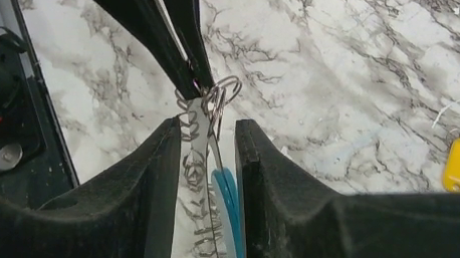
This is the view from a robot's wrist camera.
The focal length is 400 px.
Swinging the camera right or left: which one points it more away from the small yellow key at (x=459, y=176)? Left.
Which direction, right or left, would you tug the small yellow key at (x=459, y=176) to get it nearer the middle of the image? Left.
